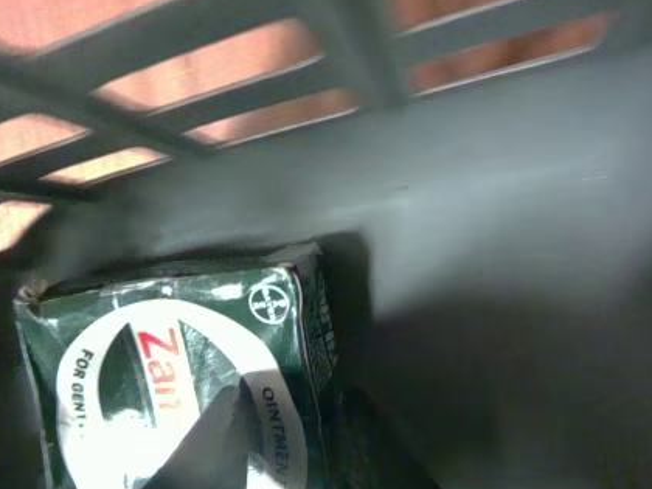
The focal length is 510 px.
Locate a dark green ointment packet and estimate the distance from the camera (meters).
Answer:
(176, 343), 0.091 meters

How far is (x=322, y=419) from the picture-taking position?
0.09 m

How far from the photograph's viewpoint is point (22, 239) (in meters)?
0.11

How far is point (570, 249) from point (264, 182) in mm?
60

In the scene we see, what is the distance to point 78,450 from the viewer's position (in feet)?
0.33

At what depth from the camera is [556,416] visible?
0.10 metres

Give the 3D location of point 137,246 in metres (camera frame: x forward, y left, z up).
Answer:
(0.112, 0.043, 0.000)

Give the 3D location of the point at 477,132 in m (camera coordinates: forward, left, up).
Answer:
(0.096, -0.028, 0.021)

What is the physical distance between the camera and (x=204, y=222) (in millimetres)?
108

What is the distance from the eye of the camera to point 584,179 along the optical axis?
94 millimetres

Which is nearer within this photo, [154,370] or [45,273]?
[154,370]

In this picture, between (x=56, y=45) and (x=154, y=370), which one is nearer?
(x=56, y=45)

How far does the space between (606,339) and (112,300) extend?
9.2cm

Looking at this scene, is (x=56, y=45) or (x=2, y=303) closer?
(x=56, y=45)

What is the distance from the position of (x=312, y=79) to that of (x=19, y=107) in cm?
3.8

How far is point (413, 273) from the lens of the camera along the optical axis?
102 mm

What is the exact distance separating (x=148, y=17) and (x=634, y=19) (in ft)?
0.21

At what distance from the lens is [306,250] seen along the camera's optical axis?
95 millimetres
